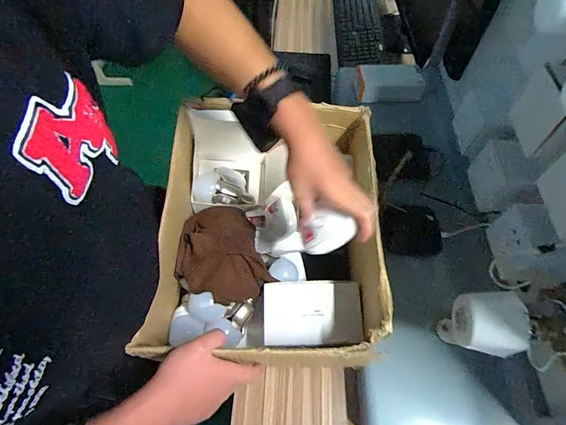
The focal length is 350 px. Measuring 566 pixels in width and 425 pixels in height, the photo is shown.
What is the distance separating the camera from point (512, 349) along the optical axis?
1.355ft

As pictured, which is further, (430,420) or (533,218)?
(430,420)

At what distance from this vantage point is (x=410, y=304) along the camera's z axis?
618mm

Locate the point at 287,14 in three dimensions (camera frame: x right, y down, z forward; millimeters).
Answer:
(16, -772, 1361)

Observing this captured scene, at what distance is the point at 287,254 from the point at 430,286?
0.27 m

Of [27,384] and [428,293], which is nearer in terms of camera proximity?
[27,384]

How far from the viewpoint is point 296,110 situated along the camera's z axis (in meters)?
0.39

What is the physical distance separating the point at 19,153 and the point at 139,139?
27.7cm

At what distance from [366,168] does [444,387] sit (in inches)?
14.35

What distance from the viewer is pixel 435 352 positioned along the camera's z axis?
1.867 feet

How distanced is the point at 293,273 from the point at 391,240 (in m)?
0.22

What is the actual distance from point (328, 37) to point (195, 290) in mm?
1215

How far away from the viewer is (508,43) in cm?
66.5

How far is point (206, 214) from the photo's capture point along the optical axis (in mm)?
586

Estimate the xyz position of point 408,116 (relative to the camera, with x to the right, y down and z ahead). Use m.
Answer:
(0.284, -0.217, 0.790)

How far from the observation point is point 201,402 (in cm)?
38.3

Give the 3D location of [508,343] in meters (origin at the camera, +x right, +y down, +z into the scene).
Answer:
(0.266, 0.154, 0.412)

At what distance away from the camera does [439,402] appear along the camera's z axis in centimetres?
53.7

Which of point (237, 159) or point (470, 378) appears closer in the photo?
point (470, 378)

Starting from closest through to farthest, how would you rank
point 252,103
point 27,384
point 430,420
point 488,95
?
point 27,384 → point 252,103 → point 430,420 → point 488,95

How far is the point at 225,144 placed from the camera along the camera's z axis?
2.266 ft

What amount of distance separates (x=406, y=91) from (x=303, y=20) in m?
0.76

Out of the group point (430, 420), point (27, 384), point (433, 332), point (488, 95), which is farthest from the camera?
point (488, 95)
